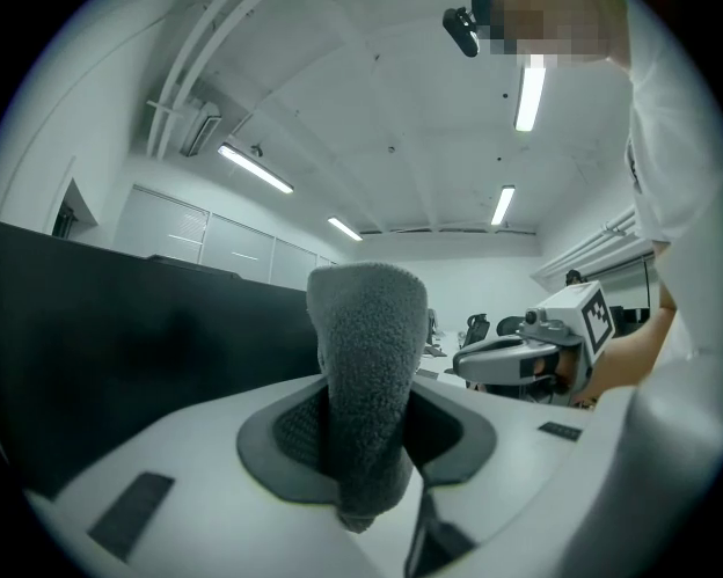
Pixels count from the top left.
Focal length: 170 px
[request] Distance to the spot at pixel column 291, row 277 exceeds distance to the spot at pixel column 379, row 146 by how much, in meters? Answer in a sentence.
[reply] Relative to the spot at pixel column 379, row 146, the spot at pixel column 291, row 277 is further back by 1.07 metres.
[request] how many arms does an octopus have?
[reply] an octopus has eight arms.
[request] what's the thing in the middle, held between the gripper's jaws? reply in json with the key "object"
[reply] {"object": "grey cloth"}
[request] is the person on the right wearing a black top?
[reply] no, it's white
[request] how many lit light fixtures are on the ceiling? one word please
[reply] four
